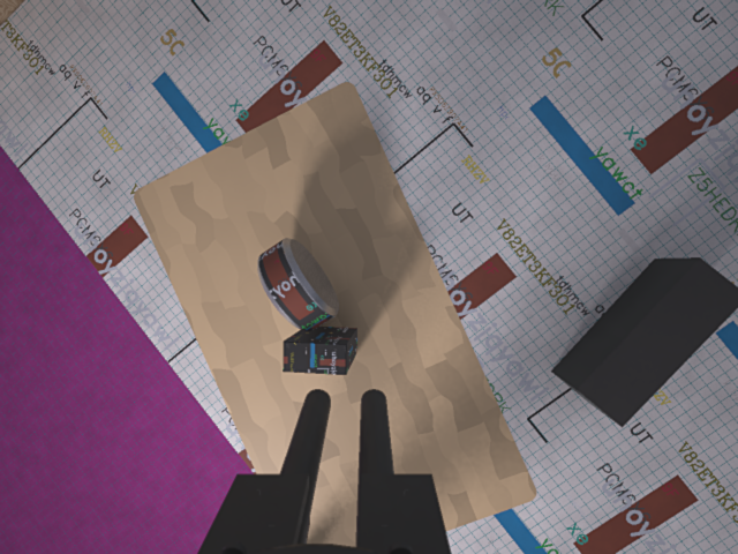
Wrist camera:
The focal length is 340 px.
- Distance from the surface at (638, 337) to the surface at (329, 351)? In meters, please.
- 0.26 meters
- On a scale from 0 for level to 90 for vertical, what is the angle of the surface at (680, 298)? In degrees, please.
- 0 deg
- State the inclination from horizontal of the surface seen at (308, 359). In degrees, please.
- 0 deg
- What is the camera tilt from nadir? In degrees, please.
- 6 deg
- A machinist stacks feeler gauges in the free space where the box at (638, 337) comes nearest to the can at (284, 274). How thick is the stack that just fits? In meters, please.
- 0.22 meters
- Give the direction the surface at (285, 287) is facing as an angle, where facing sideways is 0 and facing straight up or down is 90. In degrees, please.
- 89 deg
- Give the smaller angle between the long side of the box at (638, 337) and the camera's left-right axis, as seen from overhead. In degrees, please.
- 50 deg
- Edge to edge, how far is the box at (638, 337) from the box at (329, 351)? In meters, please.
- 0.20 meters
